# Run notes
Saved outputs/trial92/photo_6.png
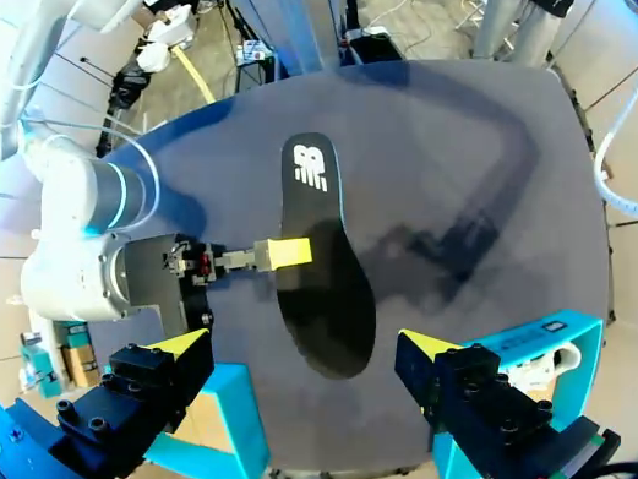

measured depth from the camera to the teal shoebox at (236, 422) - 15.8 inches.
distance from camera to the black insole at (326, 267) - 9.4 inches.
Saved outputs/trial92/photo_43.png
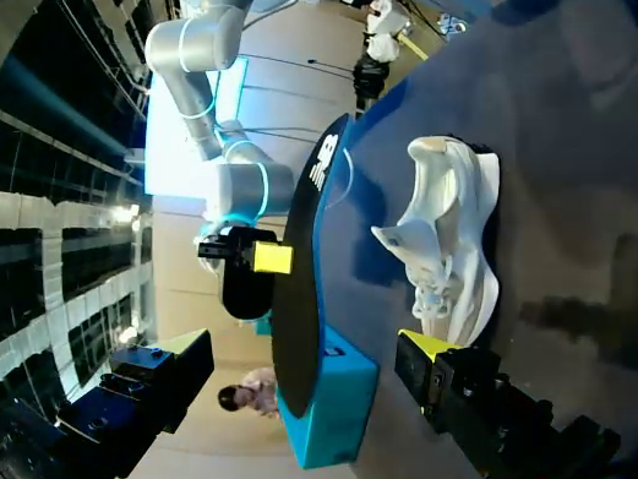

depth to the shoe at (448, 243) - 9.9 inches.
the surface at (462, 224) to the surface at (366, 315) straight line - 15.2 inches.
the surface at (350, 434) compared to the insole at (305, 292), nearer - The insole at (305, 292).
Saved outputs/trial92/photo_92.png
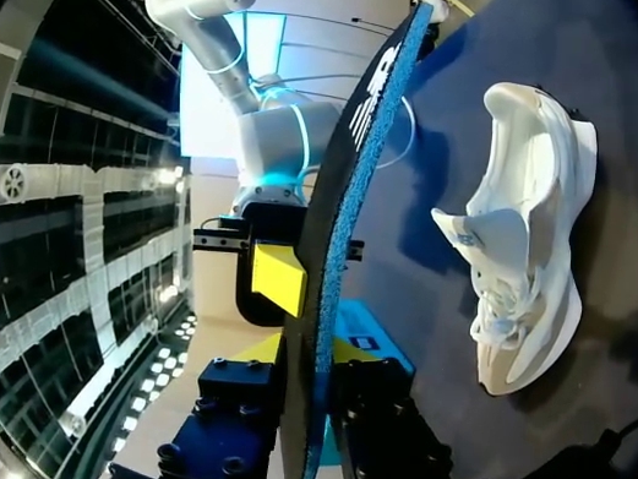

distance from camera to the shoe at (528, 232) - 4.9 inches.
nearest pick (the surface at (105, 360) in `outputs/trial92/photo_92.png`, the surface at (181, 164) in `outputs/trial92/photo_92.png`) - The surface at (105, 360) in `outputs/trial92/photo_92.png`.
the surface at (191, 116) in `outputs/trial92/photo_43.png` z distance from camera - 21.4 inches.
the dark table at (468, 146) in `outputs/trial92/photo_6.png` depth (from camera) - 18.1 inches.
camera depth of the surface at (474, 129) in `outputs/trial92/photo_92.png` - 12.6 inches.
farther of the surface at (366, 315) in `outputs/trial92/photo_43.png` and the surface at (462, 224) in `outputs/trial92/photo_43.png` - The surface at (366, 315) in `outputs/trial92/photo_43.png`.
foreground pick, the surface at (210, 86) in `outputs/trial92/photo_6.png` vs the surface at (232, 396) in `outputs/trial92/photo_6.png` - The surface at (232, 396) in `outputs/trial92/photo_6.png`.
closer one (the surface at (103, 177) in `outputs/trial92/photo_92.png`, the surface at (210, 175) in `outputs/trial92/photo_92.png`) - The surface at (210, 175) in `outputs/trial92/photo_92.png`.
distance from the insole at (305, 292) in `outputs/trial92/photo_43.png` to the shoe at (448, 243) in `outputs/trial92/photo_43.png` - 6.6 inches.
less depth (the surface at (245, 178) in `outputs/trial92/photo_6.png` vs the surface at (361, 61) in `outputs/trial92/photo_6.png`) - The surface at (245, 178) in `outputs/trial92/photo_6.png`.
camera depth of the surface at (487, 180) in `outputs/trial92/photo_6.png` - 17.7 inches.
